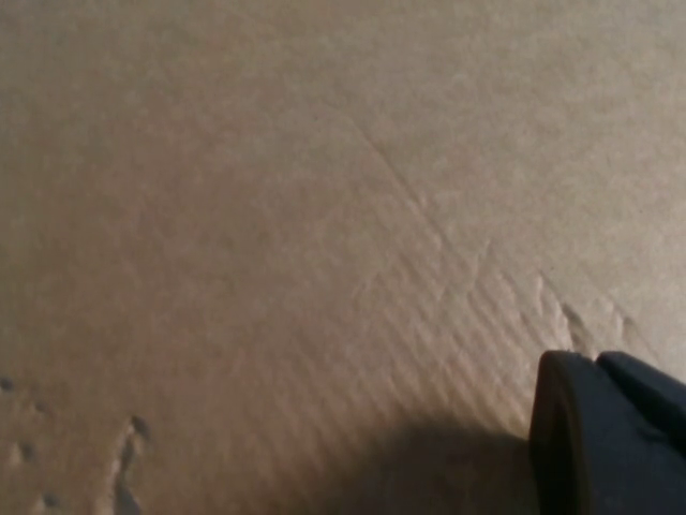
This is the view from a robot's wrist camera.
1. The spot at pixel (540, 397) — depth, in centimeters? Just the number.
11.3
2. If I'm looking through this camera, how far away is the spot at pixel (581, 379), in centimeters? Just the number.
10.5
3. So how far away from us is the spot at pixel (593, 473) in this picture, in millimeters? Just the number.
80
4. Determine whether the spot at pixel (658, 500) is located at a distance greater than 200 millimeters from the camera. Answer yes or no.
No
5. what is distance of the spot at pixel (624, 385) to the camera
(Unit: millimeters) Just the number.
103
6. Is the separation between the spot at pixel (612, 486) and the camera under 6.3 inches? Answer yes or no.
Yes
